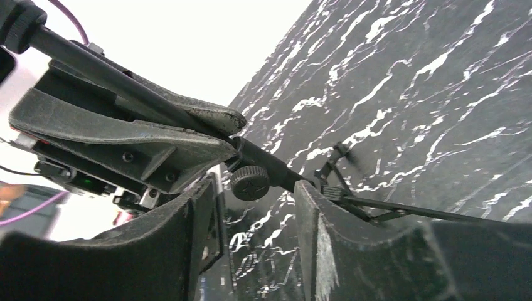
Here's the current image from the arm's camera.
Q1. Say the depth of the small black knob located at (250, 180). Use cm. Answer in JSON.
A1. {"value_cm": 14.5}

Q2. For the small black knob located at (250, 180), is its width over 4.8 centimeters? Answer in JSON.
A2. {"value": false}

